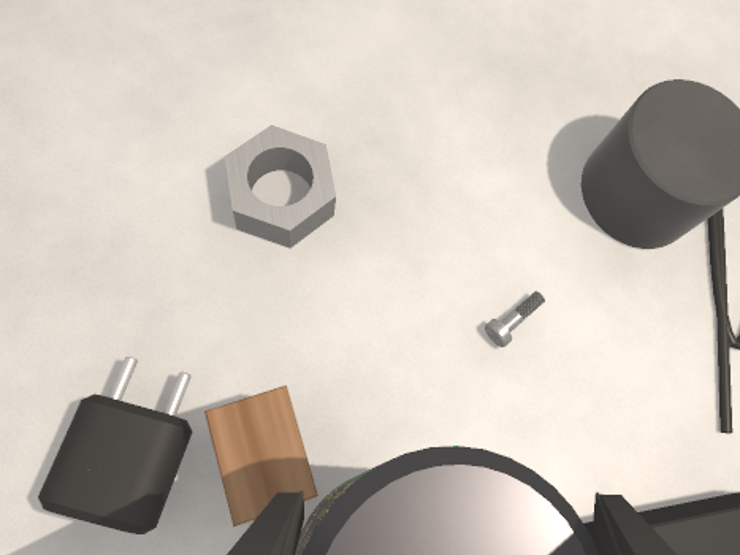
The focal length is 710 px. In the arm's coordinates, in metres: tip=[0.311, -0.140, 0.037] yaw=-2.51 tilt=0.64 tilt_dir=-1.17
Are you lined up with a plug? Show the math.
Plug: at (118, 459)
Where the gripper would land, going straight down: (392, 504)
Error right in the picture ~ -0.090 m
Error up in the picture ~ 0.014 m
Picture right, in the arm's axes = (cos(yaw), sin(yaw)) = (cos(-2.51), sin(-2.51)) = (-0.807, -0.590)
Picture up, in the arm's axes = (-sin(yaw), cos(yaw)) = (0.590, -0.807)
Move = error right * picture right + error up * picture up = -0.090 * (-0.807, -0.590) + 0.014 * (0.590, -0.807) = (0.081, 0.042) m
New position = tip + move = (0.311, -0.140) + (0.081, 0.042) = (0.392, -0.098) m
Length of the move = sqrt(0.081**2 + 0.042**2) = 0.091 m
Lined up (within 0.02 m)? 0.091 >= 0.02, so no
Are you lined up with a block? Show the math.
Block: at (259, 452)
Where the gripper would land, going straight down: (392, 504)
Error right in the picture ~ -0.046 m
Error up in the picture ~ 0.015 m
Picture right, in the arm's axes = (cos(yaw), sin(yaw)) = (cos(-2.51), sin(-2.51)) = (-0.807, -0.590)
Picture up, in the arm's axes = (-sin(yaw), cos(yaw)) = (0.590, -0.807)
Move = error right * picture right + error up * picture up = -0.046 * (-0.807, -0.590) + 0.015 * (0.590, -0.807) = (0.046, 0.015) m
New position = tip + move = (0.311, -0.140) + (0.046, 0.015) = (0.357, -0.125) m
Length of the move = sqrt(0.046**2 + 0.015**2) = 0.048 m
Lined up (within 0.02 m)? 0.048 >= 0.02, so no
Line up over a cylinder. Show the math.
Cylinder: at (669, 164)
Where the gripper would land, going straight down: (392, 504)
Error right in the picture ~ 0.096 m
Error up in the picture ~ 0.121 m
Picture right, in the arm's axes = (cos(yaw), sin(yaw)) = (cos(-2.51), sin(-2.51)) = (-0.807, -0.590)
Picture up, in the arm's axes = (-sin(yaw), cos(yaw)) = (0.590, -0.807)
Move = error right * picture right + error up * picture up = 0.096 * (-0.807, -0.590) + 0.121 * (0.590, -0.807) = (-0.006, -0.154) m
New position = tip + move = (0.311, -0.140) + (-0.006, -0.154) = (0.305, -0.294) m
Length of the move = sqrt((-0.006)**2 + (-0.154)**2) = 0.154 m
Already lined up (within 0.02 m)? 0.154 >= 0.02, so no
